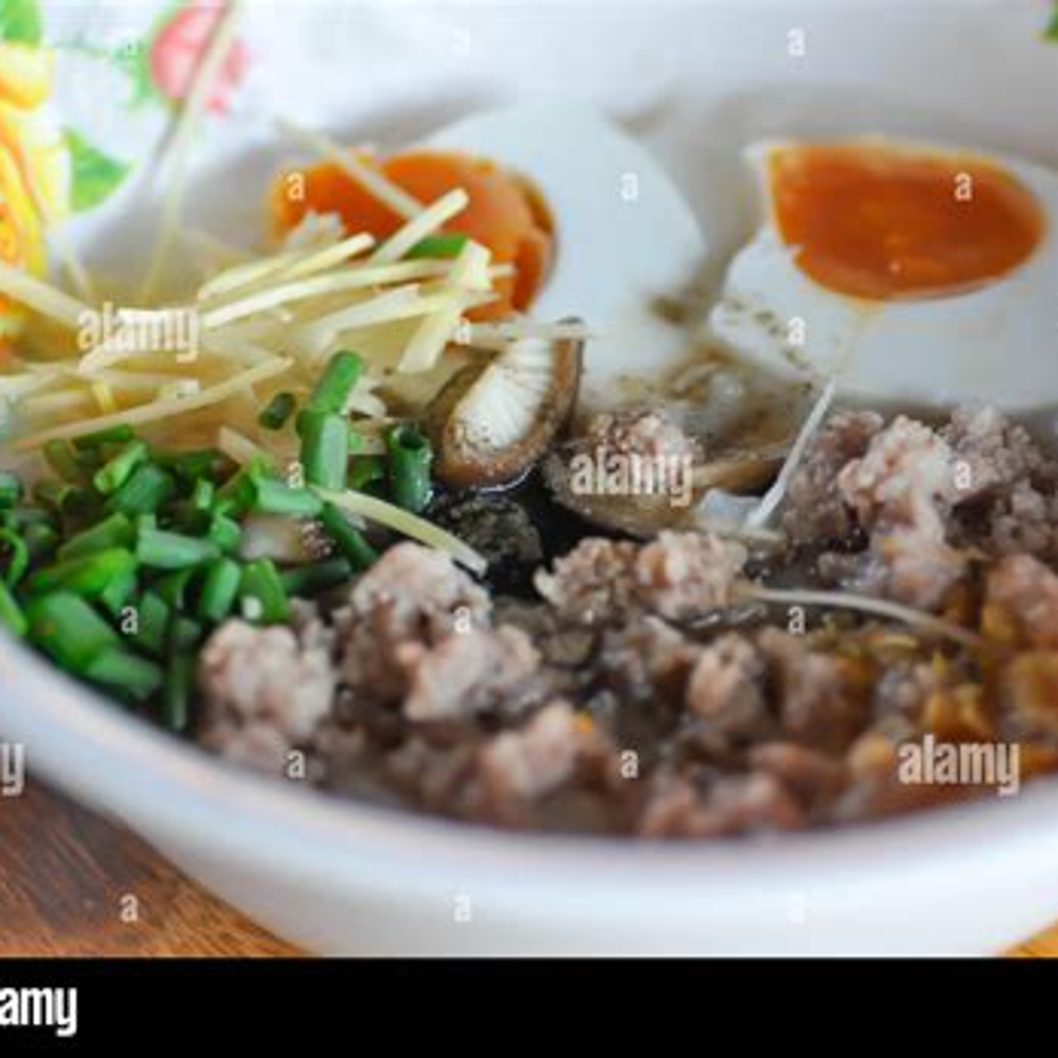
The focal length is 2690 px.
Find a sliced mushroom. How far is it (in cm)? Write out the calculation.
Pixel: (504, 413)
Edges: (437, 477), (580, 339)
Size in the image = √((580 - 437)² + (477 - 339)²) = 199 px
Physical size ≈ 2.2 cm
Distance from the camera = focal length × physical size / size in the image = 2690 × 2.2 / 199 = 29.7 cm
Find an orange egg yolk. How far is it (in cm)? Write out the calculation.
Pixel: (431, 181)
Edges: (282, 175), (553, 242)
Size in the image = √((553 - 282)² + (242 - 175)²) = 279 px
Physical size ≈ 3.4 cm
Distance from the camera = focal length × physical size / size in the image = 2690 × 3.4 / 279 = 32.8 cm
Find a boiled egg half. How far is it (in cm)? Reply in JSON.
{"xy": [955, 278], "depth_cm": 31.1}
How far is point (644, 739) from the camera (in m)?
0.26
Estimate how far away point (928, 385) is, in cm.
30.0
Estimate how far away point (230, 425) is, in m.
0.29
